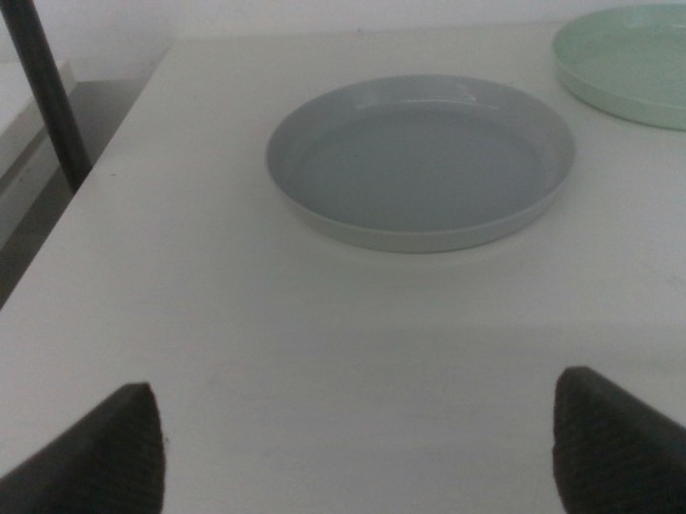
the dark pole ahead of fingertips along the approach axis	31.5 centimetres.
forward gap from the gripper tips along the gripper's axis to the grey bowl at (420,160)	30.8 centimetres.
end effector lateral offset to the grey bowl	4.7 centimetres to the right.
